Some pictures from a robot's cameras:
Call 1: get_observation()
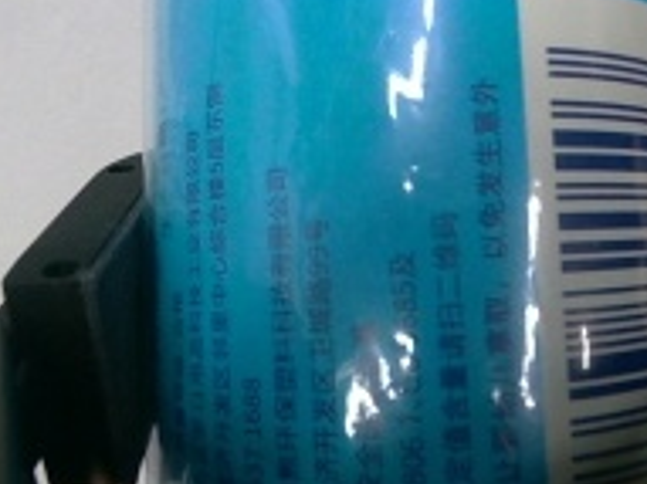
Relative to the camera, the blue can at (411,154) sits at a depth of 0.07 m.
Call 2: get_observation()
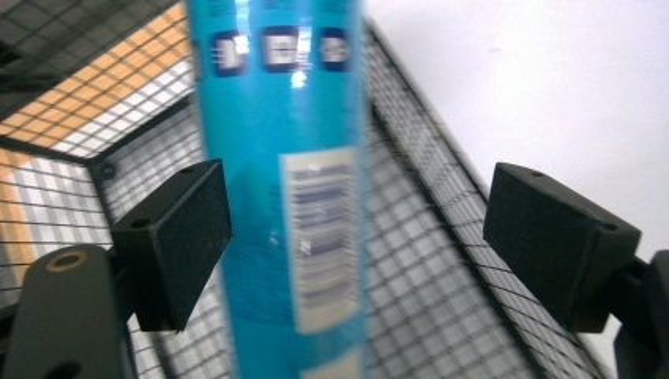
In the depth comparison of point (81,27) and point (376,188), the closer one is point (376,188).
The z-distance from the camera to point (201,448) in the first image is 0.08 m.
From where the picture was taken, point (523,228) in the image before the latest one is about 0.07 m away.
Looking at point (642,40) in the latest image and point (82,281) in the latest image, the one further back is point (642,40) in the latest image.
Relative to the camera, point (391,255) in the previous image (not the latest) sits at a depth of 0.07 m.
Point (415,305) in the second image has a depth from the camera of 0.21 m.
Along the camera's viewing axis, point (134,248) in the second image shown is 0.07 m out.
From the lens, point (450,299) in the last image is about 0.20 m away.
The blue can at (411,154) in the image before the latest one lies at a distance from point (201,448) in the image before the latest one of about 0.04 m.
